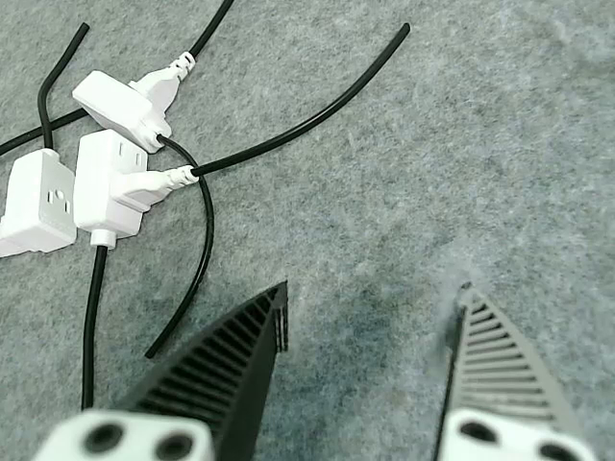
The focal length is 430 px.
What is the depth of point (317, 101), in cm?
20.9
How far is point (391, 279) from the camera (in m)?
0.163
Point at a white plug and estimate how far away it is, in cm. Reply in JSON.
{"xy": [36, 223], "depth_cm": 20.9}
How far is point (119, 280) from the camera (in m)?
0.209
